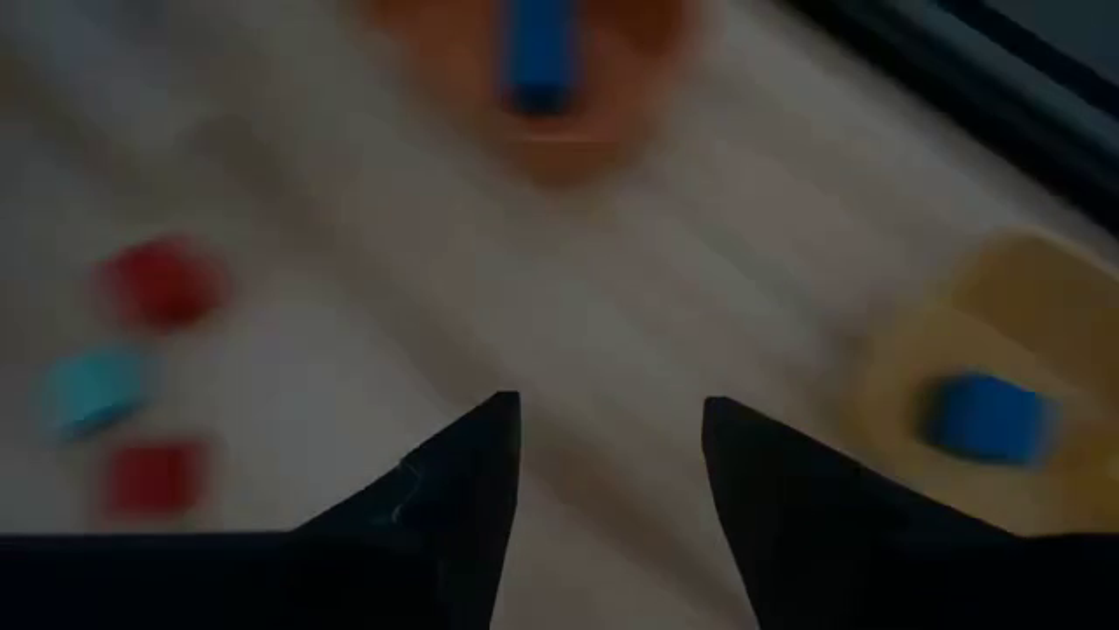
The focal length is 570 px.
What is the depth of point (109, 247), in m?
0.285
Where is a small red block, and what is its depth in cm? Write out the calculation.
Position in the image: (165, 286)
Endpoints: (150, 240), (179, 327)
Apparent span = √((179 − 150)² + (327 − 240)²) = 92 px
Physical span ≈ 4.2 cm
Depth = focal length × physical span ÷ apparent span = 570 × 4.2 ÷ 92 = 26.0 cm
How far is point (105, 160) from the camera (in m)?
0.296
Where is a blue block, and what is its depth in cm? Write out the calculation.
Position in the image: (992, 419)
Endpoints: (981, 460), (1003, 380)
Apparent span = √((1003 − 981)² + (460 − 380)²) = 83 px
Physical span ≈ 3.4 cm
Depth = focal length × physical span ÷ apparent span = 570 × 3.4 ÷ 83 = 23.3 cm
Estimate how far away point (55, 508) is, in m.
0.257
